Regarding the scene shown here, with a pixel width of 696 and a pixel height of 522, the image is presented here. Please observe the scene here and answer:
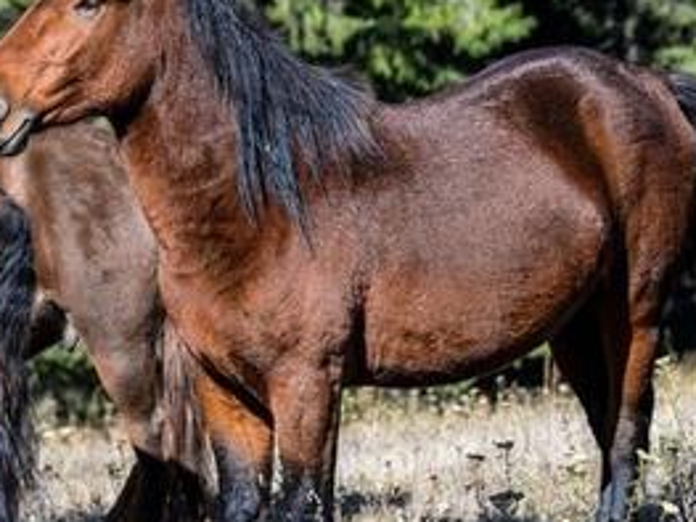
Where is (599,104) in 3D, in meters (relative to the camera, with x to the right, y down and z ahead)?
(0.98, -0.61, 15.95)

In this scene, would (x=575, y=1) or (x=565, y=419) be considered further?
(x=575, y=1)

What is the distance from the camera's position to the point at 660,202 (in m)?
16.1

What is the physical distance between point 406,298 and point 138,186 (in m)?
1.03

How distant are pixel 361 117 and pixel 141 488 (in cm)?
498

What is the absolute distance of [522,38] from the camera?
54.1m

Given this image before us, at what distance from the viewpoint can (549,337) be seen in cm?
1625

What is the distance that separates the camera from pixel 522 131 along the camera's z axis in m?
15.5

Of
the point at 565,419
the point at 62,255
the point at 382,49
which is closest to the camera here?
the point at 62,255

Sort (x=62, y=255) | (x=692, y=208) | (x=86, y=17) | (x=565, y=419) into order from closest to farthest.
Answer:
1. (x=86, y=17)
2. (x=692, y=208)
3. (x=62, y=255)
4. (x=565, y=419)

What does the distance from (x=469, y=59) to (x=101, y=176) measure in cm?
3194

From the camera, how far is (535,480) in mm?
20536

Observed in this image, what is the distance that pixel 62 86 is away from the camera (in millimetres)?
13973

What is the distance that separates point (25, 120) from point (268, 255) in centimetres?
95

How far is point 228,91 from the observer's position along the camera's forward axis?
14306 mm

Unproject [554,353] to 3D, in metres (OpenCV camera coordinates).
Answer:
(0.87, 0.39, 17.33)

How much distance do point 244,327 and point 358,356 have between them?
26.4 inches

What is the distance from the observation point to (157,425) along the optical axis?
19.5m

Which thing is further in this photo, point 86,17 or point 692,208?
point 692,208

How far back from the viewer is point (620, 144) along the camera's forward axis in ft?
52.2

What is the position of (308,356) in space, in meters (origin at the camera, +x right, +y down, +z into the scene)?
(-0.13, 0.32, 13.89)

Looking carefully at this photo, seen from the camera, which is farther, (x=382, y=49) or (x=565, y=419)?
(x=382, y=49)

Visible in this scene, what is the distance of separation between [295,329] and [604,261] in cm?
212
